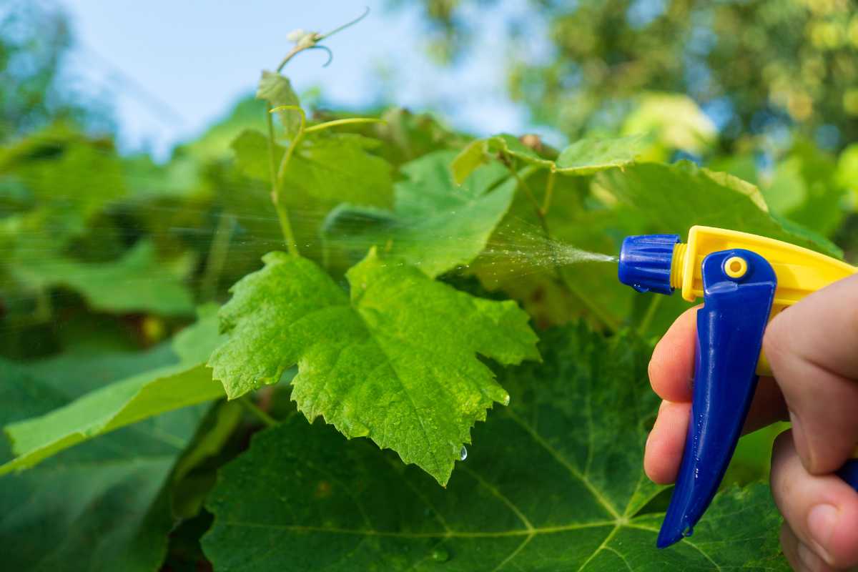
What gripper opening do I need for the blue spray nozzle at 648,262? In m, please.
0.013 m.
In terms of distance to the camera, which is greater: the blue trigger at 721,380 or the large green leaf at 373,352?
The large green leaf.
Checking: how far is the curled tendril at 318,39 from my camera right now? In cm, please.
30.8 cm.
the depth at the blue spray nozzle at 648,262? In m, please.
0.247 m.
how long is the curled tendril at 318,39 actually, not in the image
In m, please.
0.030 m.
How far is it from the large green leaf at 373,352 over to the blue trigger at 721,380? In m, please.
0.094 m.
